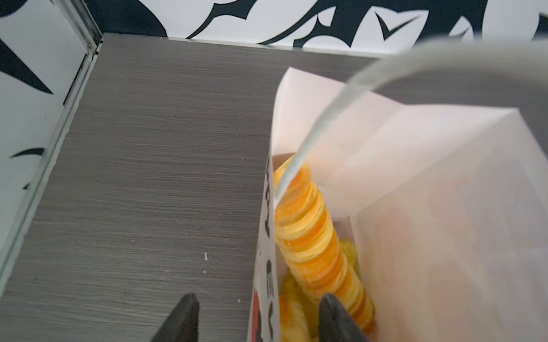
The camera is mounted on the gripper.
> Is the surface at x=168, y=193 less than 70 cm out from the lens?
Yep
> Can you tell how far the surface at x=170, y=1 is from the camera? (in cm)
45.4 cm from the camera.
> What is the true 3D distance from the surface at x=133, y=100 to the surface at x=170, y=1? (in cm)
roughly 19.1 cm
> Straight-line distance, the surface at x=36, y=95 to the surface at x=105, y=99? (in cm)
It's about 11.7 cm.
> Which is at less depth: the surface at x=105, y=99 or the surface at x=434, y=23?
It's the surface at x=105, y=99.
